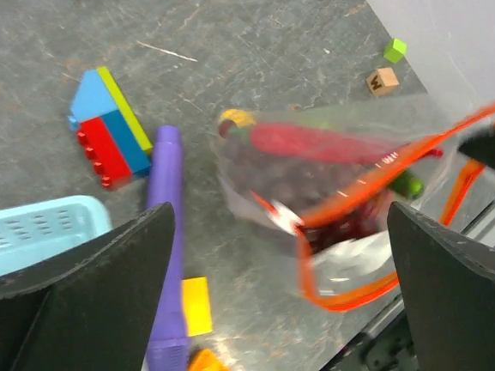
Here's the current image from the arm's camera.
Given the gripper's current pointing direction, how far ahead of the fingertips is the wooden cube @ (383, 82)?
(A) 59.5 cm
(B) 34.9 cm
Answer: (B)
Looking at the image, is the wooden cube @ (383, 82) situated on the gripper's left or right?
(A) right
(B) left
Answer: (A)
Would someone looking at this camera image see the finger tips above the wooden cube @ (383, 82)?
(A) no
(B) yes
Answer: (A)
